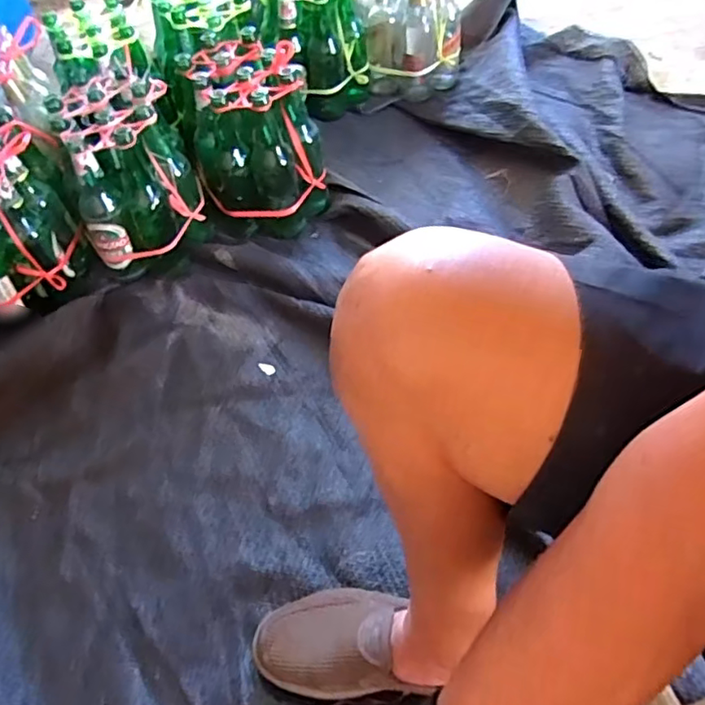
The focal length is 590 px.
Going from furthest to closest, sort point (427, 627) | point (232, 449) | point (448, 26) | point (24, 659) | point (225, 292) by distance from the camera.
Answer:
point (448, 26), point (225, 292), point (232, 449), point (24, 659), point (427, 627)

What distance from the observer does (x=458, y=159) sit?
45.48 inches

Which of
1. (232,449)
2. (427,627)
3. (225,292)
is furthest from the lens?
(225,292)

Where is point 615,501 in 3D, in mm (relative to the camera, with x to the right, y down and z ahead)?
(120, 68, 289)

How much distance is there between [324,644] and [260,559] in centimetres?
14.1

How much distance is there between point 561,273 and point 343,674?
0.484 metres

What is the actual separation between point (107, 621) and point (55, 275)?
0.504 meters

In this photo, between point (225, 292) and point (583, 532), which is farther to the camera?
point (225, 292)

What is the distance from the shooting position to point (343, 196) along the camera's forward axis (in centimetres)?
104.7

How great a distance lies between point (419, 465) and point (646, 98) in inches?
47.69

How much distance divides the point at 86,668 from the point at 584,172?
1022 millimetres

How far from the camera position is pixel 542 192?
1075 mm

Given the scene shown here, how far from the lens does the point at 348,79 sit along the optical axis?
46.76 inches

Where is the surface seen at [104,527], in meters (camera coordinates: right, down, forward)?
(-0.325, 0.227, 0.766)

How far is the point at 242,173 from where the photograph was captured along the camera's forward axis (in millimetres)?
935

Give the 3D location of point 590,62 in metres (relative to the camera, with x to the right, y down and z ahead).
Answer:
(0.519, -0.639, 1.294)

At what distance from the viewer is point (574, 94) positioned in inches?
50.02

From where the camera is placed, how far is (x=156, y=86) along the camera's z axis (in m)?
0.867

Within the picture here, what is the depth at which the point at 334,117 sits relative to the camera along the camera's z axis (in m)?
1.230

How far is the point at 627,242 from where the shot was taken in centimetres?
94.5

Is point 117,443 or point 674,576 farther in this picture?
point 117,443

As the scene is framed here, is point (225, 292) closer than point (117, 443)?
No

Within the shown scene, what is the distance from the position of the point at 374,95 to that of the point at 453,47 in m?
0.189
